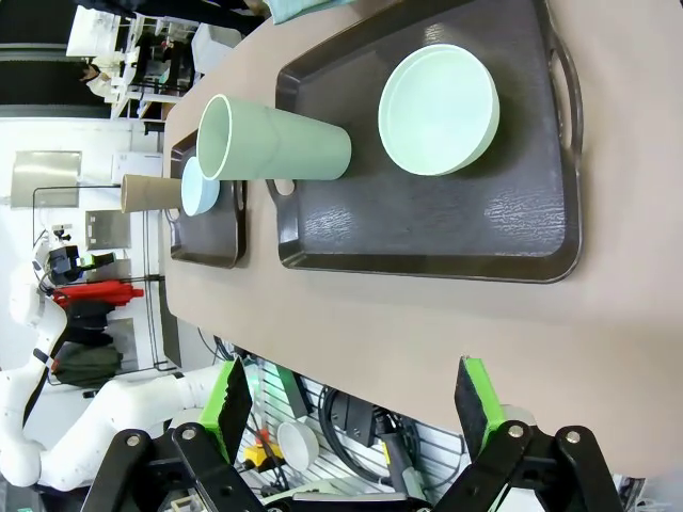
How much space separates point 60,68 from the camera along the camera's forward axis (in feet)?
9.569

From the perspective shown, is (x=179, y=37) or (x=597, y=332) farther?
(x=179, y=37)

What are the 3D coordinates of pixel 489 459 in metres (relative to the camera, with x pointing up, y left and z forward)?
(-0.048, -0.035, 0.083)

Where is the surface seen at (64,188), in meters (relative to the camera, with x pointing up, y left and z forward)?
(0.789, 2.940, 3.235)

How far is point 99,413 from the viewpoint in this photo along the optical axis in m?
0.729

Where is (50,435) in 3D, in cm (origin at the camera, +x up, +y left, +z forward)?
(-197.5, 340.4, 320.2)

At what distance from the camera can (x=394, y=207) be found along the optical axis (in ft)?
1.311

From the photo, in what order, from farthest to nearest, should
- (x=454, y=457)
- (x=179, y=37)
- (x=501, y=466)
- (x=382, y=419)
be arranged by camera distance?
1. (x=179, y=37)
2. (x=382, y=419)
3. (x=454, y=457)
4. (x=501, y=466)

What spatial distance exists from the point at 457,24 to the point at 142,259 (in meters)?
4.284

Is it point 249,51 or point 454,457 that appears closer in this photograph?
point 454,457

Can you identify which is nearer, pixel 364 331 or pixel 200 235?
pixel 364 331

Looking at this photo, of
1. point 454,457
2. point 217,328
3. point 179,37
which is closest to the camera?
point 454,457

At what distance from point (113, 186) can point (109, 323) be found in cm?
149.7

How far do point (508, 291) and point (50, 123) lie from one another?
4.464 meters

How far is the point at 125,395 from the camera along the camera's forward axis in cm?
76.6

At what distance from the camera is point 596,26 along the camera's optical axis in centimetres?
22.6

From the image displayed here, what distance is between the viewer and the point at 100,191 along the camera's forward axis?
3.500m

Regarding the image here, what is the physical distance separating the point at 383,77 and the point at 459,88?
0.113 meters

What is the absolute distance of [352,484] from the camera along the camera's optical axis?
2.327ft

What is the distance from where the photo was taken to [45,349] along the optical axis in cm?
76.5

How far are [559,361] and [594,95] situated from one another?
0.713 ft

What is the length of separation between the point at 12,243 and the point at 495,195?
4.425 m

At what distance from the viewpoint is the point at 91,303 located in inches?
134.31
